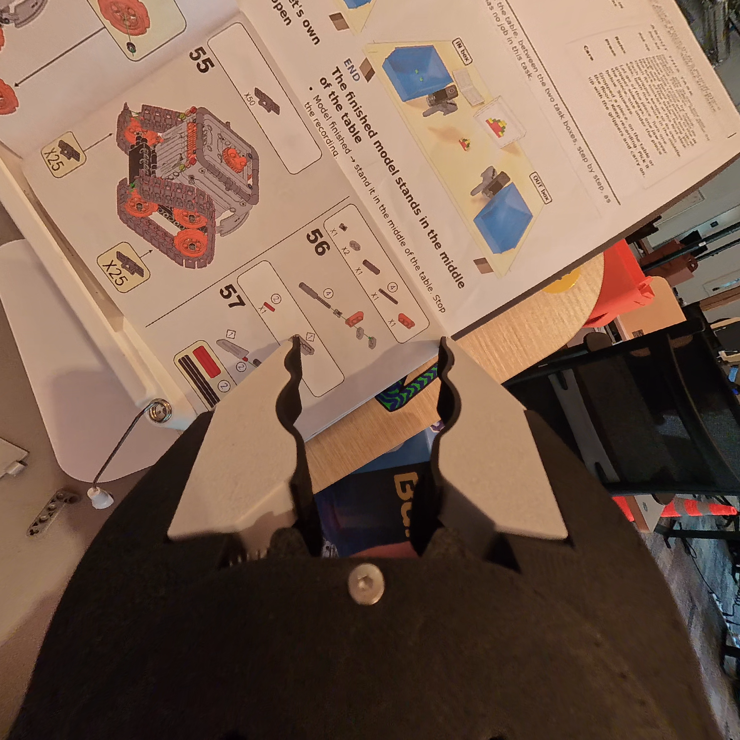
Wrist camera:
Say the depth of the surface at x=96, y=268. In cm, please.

about 14 centimetres

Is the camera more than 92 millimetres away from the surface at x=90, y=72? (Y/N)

Y

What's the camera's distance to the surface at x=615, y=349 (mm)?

about 955 millimetres

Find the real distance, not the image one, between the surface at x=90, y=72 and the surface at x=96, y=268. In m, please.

about 0.08 metres

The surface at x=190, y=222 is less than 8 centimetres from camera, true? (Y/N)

N

